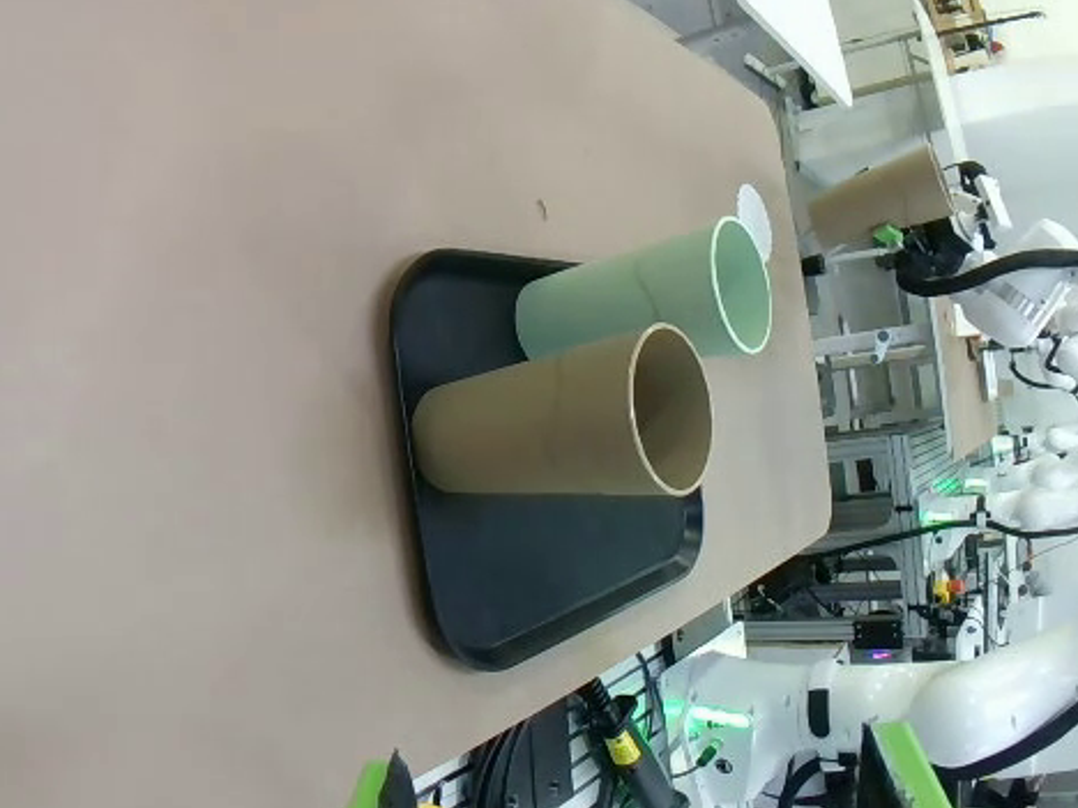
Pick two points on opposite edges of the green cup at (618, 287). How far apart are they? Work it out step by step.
Real span ≈ 16.6 cm
Edges: (523, 289), (767, 285)
Apparent span = √((767 - 523)² + (289 - 285)²) = 244 px
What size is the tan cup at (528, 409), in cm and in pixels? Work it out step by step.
Real span ≈ 16.7 cm
Edges: (418, 409), (710, 409)
Apparent span = 710 - 418 = 292 px
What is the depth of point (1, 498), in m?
0.276
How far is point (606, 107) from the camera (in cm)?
70.8
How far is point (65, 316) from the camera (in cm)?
30.6
